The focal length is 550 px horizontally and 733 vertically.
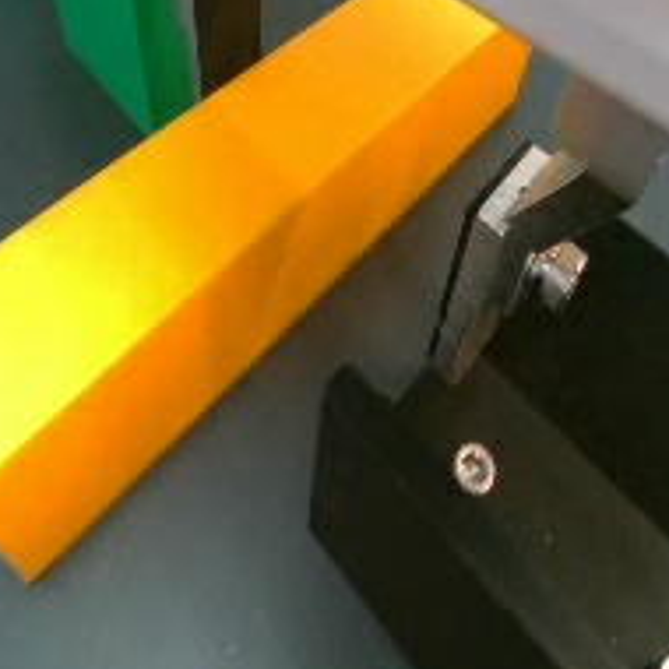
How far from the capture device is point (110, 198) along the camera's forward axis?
4.86 inches

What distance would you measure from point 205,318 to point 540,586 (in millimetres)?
77

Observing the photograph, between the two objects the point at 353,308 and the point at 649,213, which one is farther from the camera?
the point at 649,213

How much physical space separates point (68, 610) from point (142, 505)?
0.023 metres

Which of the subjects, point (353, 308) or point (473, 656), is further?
point (353, 308)

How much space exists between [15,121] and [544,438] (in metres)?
0.186

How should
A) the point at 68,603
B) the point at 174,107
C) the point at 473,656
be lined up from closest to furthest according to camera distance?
the point at 473,656
the point at 68,603
the point at 174,107

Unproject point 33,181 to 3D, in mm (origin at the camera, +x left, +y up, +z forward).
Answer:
(99, 38, 174)

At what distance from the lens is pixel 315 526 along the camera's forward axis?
0.128 metres

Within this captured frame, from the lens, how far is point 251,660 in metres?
0.118

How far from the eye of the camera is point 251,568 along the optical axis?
127mm

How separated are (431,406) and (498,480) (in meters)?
0.021

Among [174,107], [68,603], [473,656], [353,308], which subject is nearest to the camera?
[473,656]

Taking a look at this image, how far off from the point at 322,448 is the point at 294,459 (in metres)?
0.037

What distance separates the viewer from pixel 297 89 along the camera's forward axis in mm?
147

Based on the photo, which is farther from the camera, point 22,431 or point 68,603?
point 68,603

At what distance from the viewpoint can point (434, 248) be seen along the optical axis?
0.579 feet

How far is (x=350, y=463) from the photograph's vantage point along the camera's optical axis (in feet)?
0.321

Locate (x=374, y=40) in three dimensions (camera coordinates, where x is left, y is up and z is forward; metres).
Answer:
(-0.012, 0.064, 0.160)

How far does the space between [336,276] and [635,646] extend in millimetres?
100

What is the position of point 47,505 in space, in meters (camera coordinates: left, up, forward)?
(0.059, -0.027, 0.110)

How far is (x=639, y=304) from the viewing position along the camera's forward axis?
0.437ft

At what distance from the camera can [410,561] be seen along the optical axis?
0.097 m
